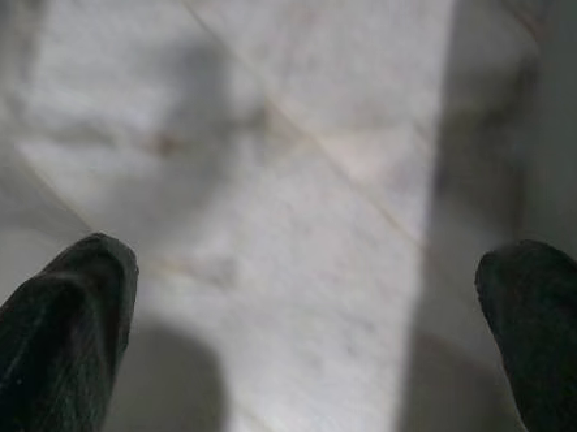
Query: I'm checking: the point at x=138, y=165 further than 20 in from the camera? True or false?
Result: True
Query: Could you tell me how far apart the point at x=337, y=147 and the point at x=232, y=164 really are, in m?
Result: 0.15 m
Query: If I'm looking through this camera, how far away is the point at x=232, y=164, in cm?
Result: 72 cm
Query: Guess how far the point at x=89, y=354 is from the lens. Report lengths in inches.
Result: 3 in
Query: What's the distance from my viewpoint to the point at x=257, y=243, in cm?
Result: 70 cm
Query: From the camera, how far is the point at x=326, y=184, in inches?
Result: 29 in
